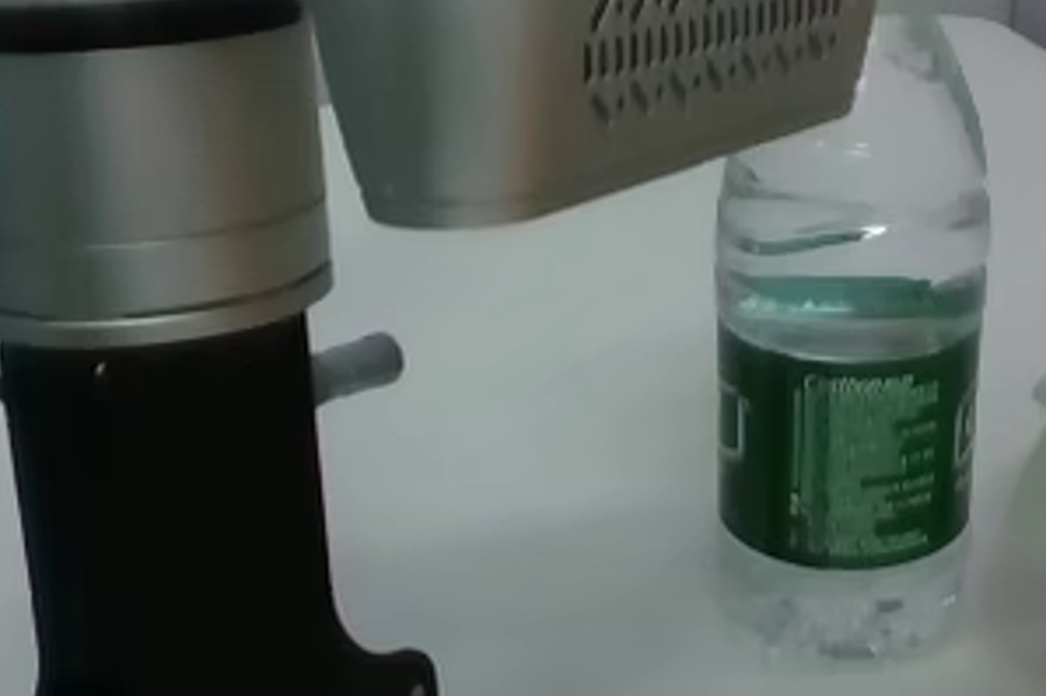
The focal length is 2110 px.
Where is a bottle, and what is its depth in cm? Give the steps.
Position in the image: (855, 222)
Edge pixels: (718, 265), (984, 265)
Span in the image = 984 - 718 = 266 px
True span: about 5.8 cm
Distance from the camera = focal length * true span / span in the image = 2110 * 5.8 / 266 = 46.0 cm
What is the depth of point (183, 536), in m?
0.33
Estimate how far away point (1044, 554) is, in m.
0.47
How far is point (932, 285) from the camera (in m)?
0.46
